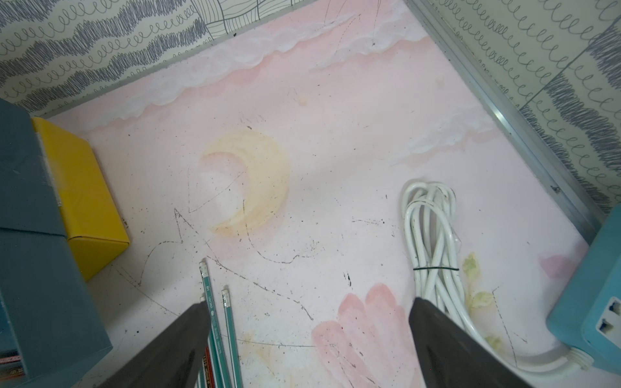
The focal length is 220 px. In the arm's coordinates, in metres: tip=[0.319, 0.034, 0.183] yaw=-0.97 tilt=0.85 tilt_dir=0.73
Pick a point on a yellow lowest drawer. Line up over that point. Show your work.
Yellow lowest drawer: at (98, 239)
Spot straight below the gripper: (330, 295)
Gap right in the picture ≈ -0.271 m
Gap up in the picture ≈ 0.055 m
Picture right, in the arm's axes = (cos(yaw), sin(yaw)) = (cos(-0.97), sin(-0.97)) = (0.565, -0.825)
Picture up, in the arm's axes = (-sin(yaw), cos(yaw)) = (0.825, 0.565)
Move = gap right * picture right + gap up * picture up = -0.271 * (0.565, -0.825) + 0.055 * (0.825, 0.565) = (-0.108, 0.255) m
New position = tip + move = (0.319, 0.034) + (-0.108, 0.255) = (0.211, 0.289) m
Length of the move = sqrt((-0.108)^2 + 0.255^2) = 0.277 m
Lined up already (within 0.02 m)? 0.277 >= 0.02, so no
